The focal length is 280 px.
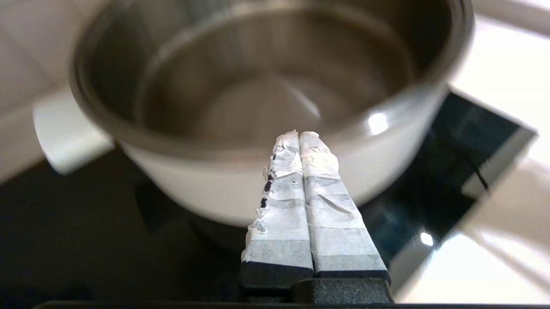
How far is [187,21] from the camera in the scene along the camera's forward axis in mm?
372

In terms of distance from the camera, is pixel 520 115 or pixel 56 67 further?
pixel 56 67

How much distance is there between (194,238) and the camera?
0.251 meters

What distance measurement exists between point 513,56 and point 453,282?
313mm

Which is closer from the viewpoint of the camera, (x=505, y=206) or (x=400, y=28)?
(x=505, y=206)

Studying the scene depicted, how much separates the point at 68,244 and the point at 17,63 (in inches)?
9.64

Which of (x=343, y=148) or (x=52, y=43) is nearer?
(x=343, y=148)

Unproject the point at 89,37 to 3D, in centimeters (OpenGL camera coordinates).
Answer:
(-17.3, 11.2, -25.6)

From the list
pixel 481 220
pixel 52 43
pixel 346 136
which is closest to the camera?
pixel 346 136

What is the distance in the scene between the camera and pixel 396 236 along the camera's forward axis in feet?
0.790

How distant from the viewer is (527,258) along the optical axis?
8.42 inches

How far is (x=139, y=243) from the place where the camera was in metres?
0.257

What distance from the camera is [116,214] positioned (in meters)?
0.279

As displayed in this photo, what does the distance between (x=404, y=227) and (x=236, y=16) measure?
1.072 ft

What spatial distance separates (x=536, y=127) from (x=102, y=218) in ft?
1.475

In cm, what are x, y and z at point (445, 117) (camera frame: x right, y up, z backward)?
(19.0, 4.6, -31.0)

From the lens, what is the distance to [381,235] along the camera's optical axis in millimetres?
244

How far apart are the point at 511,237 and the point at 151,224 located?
1.033ft

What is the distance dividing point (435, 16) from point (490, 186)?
16.0cm

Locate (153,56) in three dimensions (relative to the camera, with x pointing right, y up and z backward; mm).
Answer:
(-148, 122, -334)

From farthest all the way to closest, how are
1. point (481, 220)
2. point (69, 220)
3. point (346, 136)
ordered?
point (69, 220), point (481, 220), point (346, 136)

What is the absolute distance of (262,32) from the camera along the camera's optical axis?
36.6 centimetres

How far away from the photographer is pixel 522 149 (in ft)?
0.885
